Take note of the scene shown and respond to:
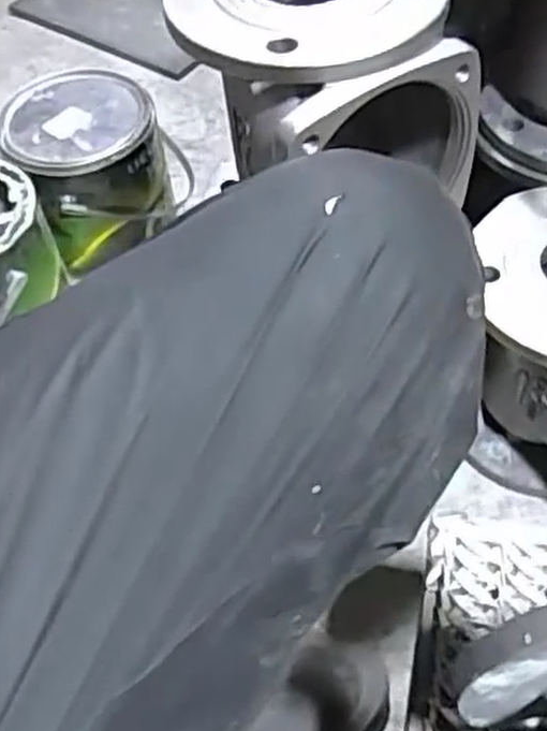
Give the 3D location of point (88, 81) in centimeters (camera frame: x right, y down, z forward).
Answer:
(-18.7, -29.1, 85.8)

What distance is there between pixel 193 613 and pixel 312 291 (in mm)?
132

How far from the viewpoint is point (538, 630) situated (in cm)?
30.7

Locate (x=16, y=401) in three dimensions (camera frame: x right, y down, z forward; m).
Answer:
(-0.098, 0.013, 0.333)

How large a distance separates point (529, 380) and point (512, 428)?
0.087 metres

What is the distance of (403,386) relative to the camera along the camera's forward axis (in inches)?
13.34

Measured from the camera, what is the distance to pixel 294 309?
31.8cm

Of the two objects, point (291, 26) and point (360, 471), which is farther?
point (291, 26)

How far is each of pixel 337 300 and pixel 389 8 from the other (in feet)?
0.845

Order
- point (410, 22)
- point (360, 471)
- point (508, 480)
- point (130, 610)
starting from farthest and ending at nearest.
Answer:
point (508, 480) → point (410, 22) → point (360, 471) → point (130, 610)

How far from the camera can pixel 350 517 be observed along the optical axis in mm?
358

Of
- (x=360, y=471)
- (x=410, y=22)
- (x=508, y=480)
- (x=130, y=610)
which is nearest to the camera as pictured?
(x=130, y=610)

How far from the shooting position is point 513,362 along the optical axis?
0.655 metres

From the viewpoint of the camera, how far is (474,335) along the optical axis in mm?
352

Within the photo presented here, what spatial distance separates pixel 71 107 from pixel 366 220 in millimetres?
594

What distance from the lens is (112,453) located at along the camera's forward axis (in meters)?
0.314

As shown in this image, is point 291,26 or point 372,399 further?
point 291,26

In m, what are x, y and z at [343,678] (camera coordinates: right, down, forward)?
(0.051, 0.222, 0.619)

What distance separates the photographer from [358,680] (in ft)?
2.032

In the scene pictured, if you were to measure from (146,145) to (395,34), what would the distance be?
0.383 meters

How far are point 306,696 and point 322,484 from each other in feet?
1.080

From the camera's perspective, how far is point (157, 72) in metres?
1.114

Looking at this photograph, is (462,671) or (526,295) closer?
(462,671)
